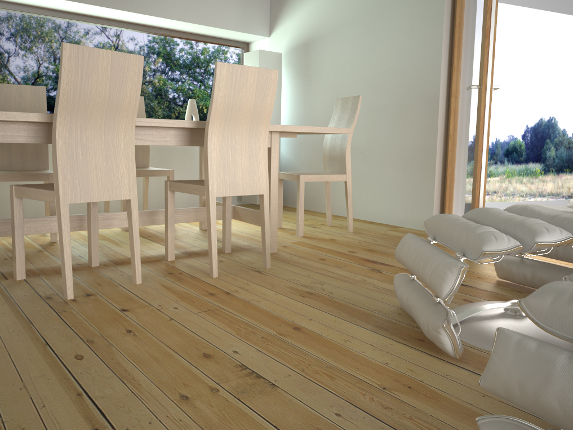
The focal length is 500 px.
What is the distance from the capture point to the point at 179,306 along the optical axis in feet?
6.53

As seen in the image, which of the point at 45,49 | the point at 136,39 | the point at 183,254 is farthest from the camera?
the point at 136,39

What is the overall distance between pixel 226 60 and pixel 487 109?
3.38m

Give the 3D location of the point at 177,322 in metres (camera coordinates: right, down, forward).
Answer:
(-0.39, 0.39, 1.81)

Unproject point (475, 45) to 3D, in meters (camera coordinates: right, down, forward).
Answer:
(1.18, -1.06, 3.09)

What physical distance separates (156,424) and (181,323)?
25.8 inches

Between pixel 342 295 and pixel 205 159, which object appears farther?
pixel 205 159

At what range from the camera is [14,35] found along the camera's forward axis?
4227 mm

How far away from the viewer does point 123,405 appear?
4.08 feet

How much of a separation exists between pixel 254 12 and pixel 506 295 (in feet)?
13.2

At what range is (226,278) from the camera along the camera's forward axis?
95.3 inches

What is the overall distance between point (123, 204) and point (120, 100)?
160cm

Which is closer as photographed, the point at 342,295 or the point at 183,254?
the point at 342,295

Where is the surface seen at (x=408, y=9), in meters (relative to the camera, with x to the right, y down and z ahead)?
(0.95, -1.61, 3.87)

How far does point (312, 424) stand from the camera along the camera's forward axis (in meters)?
1.18

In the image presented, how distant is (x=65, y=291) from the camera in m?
2.05

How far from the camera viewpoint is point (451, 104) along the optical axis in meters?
3.71

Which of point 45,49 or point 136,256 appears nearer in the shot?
point 136,256

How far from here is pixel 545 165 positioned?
71.4ft

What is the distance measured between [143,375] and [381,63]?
3.42m

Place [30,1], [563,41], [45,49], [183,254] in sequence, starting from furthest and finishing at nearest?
1. [563,41]
2. [45,49]
3. [30,1]
4. [183,254]

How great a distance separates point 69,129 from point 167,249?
927 mm

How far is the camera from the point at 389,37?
13.2 ft
